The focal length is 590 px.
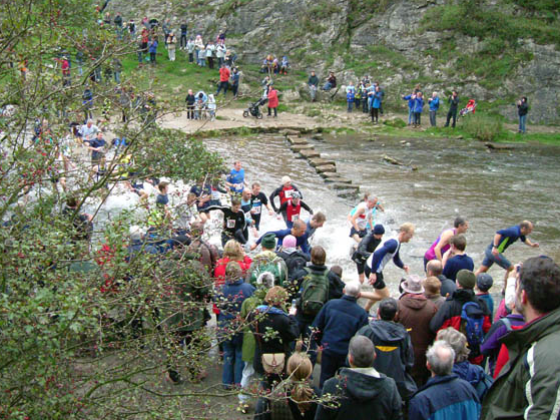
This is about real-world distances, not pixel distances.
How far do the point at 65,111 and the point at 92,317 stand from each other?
9.23 ft

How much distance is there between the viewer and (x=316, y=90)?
29663 mm

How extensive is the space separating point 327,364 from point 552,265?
343 centimetres

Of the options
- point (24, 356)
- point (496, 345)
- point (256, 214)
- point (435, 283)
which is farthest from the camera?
point (256, 214)

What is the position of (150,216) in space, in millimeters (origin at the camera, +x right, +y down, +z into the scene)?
(-1115, 52, 5080)

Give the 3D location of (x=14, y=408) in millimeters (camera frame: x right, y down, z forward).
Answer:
(-1666, 1245, 3703)

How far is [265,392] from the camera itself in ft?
16.7

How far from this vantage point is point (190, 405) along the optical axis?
543 centimetres

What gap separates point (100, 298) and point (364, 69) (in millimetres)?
28099

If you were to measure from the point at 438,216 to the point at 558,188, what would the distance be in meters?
5.20

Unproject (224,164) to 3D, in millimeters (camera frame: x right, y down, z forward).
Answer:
(-832, -681, 8891)

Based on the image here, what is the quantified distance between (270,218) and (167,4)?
24.1 metres

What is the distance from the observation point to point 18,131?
5.16 m

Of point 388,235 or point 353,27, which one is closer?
point 388,235

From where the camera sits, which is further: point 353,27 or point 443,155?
point 353,27

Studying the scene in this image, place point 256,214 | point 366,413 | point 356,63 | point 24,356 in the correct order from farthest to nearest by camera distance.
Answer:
point 356,63 > point 256,214 > point 366,413 > point 24,356

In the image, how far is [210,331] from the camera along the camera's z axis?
573cm

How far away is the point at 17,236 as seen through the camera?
4.53m

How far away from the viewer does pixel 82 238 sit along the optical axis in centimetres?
575

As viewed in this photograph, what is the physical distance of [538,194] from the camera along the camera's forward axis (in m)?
17.0

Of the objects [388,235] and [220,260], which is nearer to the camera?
[220,260]

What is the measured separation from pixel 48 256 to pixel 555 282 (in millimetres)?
3363

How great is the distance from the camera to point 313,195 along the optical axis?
16156 millimetres
